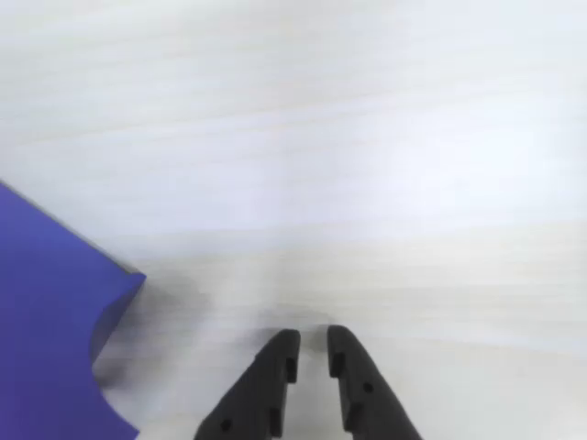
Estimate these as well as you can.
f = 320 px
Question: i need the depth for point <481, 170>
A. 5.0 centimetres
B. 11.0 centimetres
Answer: B.

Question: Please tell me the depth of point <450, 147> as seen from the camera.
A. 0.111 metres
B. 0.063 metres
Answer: A.

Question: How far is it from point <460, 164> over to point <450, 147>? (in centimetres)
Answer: 0.7 centimetres

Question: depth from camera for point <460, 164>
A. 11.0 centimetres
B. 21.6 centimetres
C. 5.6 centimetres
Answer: A.

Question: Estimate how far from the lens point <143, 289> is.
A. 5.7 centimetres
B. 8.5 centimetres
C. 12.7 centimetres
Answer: C.

